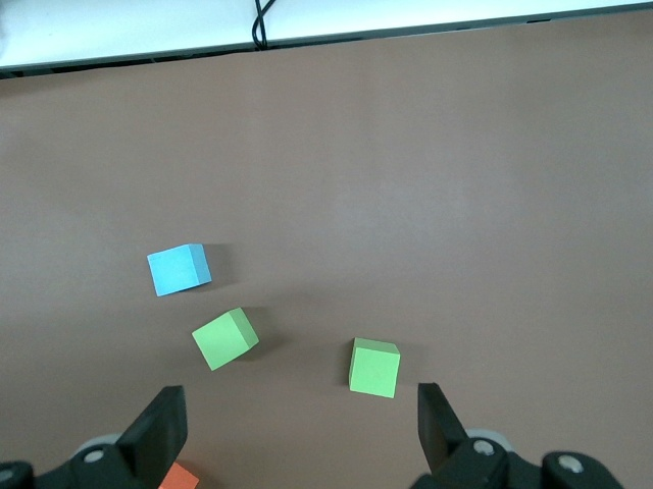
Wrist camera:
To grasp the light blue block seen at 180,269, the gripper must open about eight centimetres.
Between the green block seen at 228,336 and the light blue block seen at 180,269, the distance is eleven centimetres.
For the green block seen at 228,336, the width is eight centimetres.
